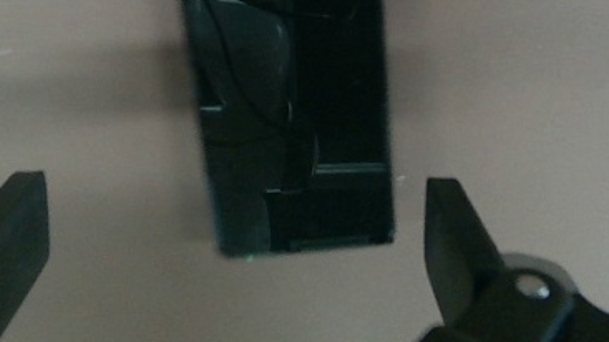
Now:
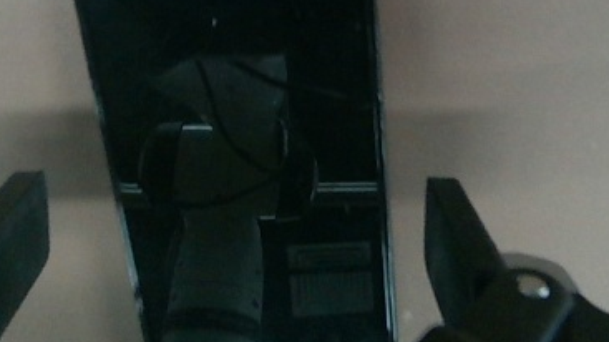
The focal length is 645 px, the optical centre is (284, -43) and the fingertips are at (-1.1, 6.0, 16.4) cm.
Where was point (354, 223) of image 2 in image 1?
[364, 130]
